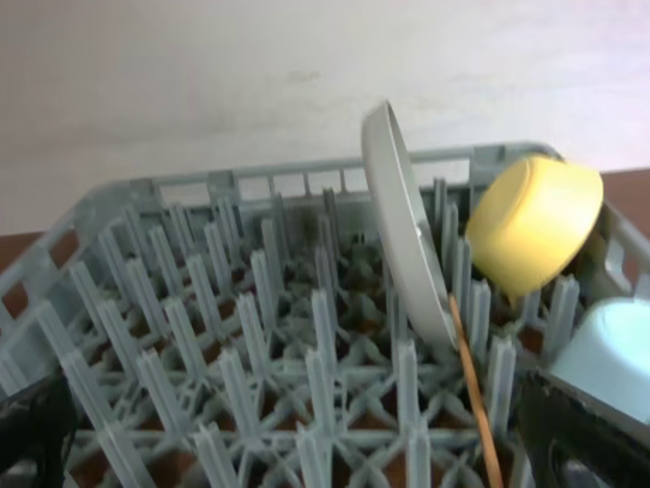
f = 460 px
(1) 200 mm of clearance, enough for the bowl at (x=536, y=223)?
A) Yes B) No
Solution: A)
(2) Please compute the straight-line distance between the rack at (x=130, y=205) and the bowl at (x=536, y=223).
A) 424 mm B) 703 mm
Solution: A)
